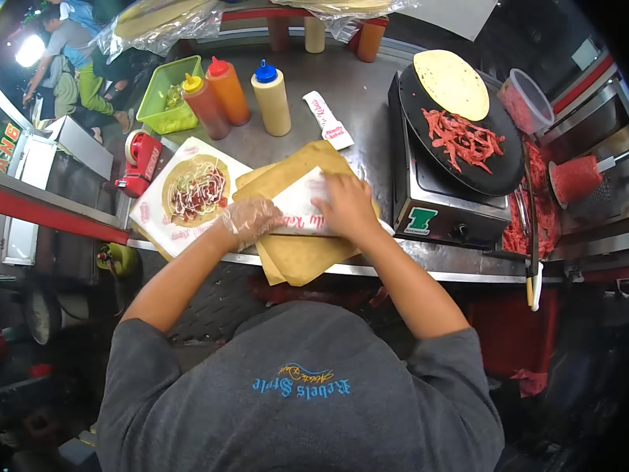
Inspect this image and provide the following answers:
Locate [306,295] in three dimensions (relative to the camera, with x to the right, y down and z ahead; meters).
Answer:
(-0.028, 0.233, 0.920)

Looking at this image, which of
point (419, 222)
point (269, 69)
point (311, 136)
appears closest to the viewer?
point (269, 69)

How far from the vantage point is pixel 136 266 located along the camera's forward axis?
4.550 ft

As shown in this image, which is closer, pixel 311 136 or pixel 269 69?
pixel 269 69

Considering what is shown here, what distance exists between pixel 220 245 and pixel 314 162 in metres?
0.268

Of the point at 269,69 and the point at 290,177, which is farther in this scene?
the point at 290,177

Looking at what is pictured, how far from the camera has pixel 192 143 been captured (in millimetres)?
513

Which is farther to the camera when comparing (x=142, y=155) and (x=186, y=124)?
(x=186, y=124)

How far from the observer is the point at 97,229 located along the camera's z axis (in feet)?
1.449

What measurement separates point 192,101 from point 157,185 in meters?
0.236

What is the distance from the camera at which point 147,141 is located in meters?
0.460

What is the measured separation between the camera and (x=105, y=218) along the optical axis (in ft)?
1.446

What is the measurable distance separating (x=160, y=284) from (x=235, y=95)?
0.400 meters

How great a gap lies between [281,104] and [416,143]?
0.274m

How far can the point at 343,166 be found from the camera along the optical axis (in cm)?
49.7

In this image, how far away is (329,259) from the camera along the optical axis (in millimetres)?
483

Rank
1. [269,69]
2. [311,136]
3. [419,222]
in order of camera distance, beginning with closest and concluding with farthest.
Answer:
[269,69] → [419,222] → [311,136]

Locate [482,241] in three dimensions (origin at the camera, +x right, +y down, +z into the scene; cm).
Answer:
(38.9, 1.0, 45.9)

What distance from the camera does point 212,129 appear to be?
1.585 ft

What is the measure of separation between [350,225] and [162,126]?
557 millimetres

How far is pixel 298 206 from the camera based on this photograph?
0.505m

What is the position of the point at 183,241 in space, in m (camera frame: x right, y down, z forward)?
(-0.291, 0.012, 0.485)

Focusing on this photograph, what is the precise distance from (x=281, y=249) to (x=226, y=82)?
0.357 m
